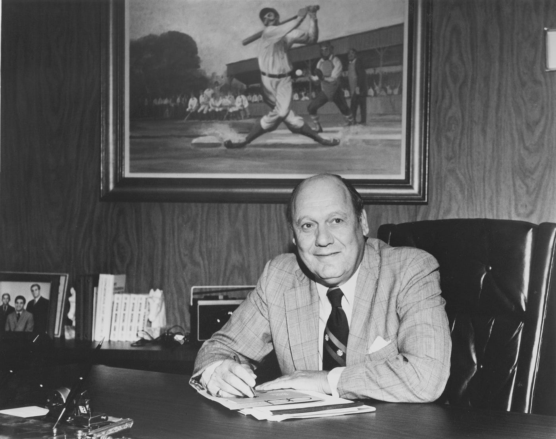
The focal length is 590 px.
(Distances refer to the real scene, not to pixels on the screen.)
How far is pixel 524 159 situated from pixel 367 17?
980mm

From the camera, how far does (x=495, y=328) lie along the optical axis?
182cm

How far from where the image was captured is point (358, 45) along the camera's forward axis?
2.82 m

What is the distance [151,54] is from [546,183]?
2.00m

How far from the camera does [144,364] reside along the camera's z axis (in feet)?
8.55

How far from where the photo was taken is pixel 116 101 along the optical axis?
9.98ft

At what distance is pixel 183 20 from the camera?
299 cm

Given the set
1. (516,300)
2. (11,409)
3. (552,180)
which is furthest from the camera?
(552,180)

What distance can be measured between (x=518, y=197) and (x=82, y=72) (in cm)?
225

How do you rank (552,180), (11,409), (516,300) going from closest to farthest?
(11,409), (516,300), (552,180)

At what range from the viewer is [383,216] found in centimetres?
283

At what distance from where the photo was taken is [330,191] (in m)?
2.05

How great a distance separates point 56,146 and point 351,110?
61.2 inches

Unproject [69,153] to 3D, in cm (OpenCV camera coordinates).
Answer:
(-110, -35, 312)

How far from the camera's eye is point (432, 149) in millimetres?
2775

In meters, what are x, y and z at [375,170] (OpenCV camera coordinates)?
(0.46, -0.23, 2.82)

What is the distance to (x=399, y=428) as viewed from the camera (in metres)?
1.26

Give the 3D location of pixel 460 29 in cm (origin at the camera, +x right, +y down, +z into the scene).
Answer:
(84, -88, 275)

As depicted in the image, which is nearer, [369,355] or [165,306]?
[369,355]

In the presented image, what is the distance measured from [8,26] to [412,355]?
275 centimetres

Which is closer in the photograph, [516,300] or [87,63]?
[516,300]

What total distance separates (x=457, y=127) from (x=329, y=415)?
180 cm
